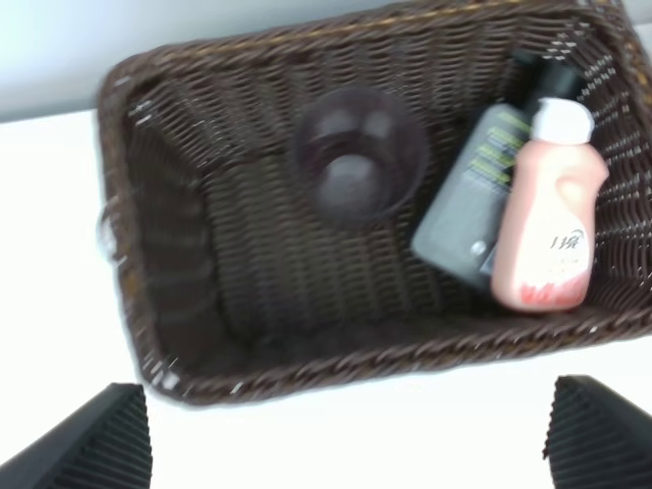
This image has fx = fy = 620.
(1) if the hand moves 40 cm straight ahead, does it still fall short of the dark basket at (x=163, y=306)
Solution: no
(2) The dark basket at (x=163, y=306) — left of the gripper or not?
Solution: yes
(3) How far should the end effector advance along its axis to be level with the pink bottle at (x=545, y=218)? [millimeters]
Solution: Estimated 197 mm.
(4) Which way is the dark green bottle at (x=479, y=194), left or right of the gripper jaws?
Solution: That's right.
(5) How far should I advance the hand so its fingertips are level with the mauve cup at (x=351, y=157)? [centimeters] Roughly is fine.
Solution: About 29 cm, forward only.
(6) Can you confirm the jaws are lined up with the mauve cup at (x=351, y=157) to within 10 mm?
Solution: no
